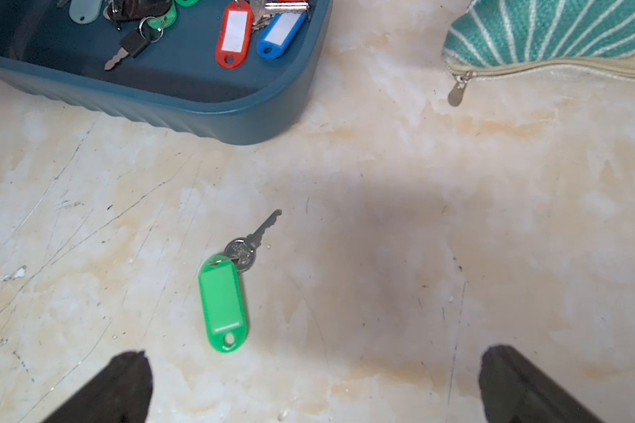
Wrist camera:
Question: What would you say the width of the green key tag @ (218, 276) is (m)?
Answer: ~0.023m

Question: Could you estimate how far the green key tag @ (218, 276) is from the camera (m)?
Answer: ~0.204m

